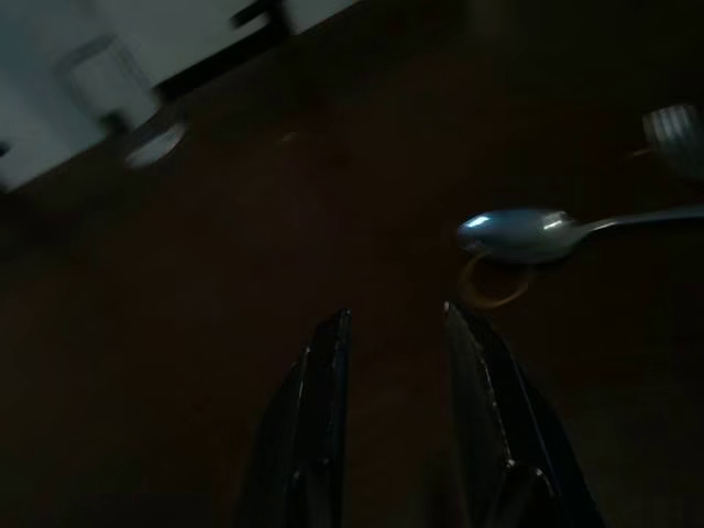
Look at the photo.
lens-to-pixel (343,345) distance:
9.3 centimeters
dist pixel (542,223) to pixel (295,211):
19.6 centimeters
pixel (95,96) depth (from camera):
44.8 centimeters
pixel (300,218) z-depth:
36.1 centimeters
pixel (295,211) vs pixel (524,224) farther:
Pixel (295,211)
